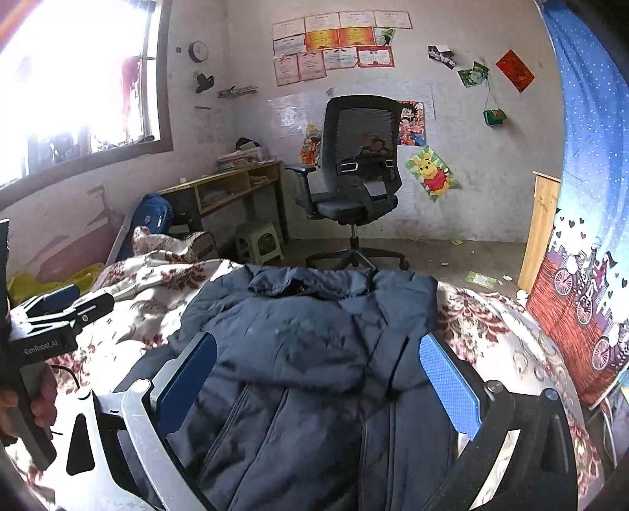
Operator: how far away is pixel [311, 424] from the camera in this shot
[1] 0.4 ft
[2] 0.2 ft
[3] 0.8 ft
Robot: 3
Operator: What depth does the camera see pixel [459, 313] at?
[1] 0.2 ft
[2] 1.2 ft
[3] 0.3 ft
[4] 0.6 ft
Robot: 2
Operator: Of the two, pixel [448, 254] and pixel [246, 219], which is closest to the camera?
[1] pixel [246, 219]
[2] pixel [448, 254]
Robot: 2
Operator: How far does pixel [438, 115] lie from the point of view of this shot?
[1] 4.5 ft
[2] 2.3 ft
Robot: 1
